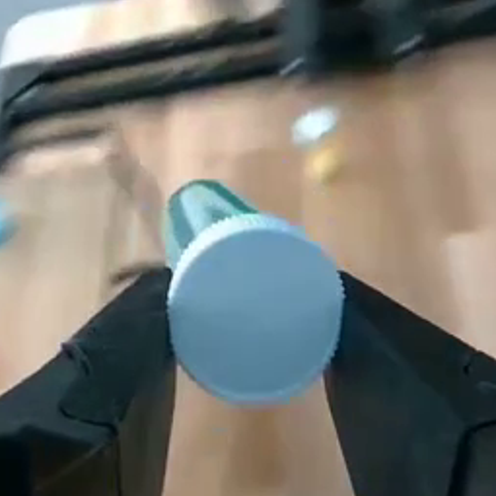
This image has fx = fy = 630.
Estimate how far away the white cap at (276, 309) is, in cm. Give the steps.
Real span ≈ 2.5 cm
Endpoints: (170, 309), (341, 309)
Span in the image = 341 - 170 = 171 px
Depth = focal length · real span / span in the image = 630 · 2.5 / 171 = 9.2 cm
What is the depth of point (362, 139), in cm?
55.1
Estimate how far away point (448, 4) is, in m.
0.59
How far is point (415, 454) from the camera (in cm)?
7.1
